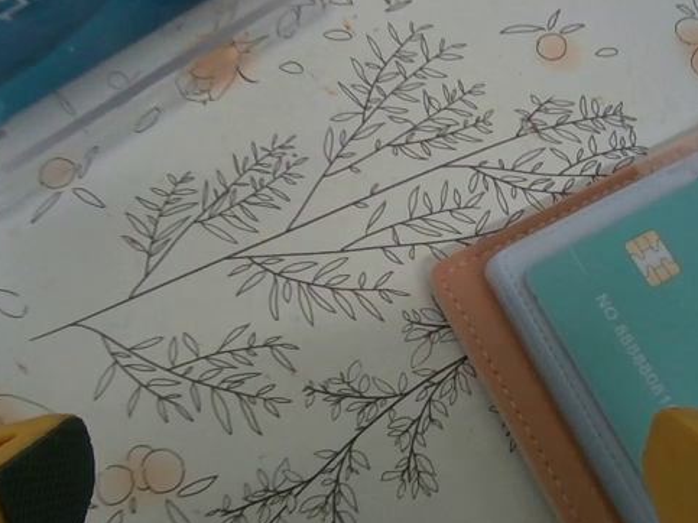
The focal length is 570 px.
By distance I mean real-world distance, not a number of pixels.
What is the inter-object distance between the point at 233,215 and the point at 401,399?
0.193ft

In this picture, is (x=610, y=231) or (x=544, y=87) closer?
(x=610, y=231)

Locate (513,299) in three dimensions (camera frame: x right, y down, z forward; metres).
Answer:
(0.036, 0.008, 0.124)

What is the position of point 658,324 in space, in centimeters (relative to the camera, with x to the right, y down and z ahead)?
(6.6, 1.3, 12.0)

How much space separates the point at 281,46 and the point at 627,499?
13.3 centimetres

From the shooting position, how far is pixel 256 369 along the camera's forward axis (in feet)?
0.43

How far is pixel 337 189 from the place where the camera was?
0.461 ft

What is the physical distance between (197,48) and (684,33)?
131mm

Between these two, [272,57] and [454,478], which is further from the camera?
[272,57]

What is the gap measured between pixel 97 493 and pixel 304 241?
7.1 cm

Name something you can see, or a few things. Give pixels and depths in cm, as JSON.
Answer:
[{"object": "teal card", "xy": [664, 315], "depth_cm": 12.1}, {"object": "holder", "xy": [518, 357], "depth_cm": 12.4}]

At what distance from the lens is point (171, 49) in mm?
145

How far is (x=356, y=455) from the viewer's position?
0.13 metres

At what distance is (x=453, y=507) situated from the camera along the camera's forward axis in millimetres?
124

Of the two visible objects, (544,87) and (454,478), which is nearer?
(454,478)

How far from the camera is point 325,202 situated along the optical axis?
5.50 inches

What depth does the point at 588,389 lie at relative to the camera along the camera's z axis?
0.12 meters

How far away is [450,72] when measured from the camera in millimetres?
147
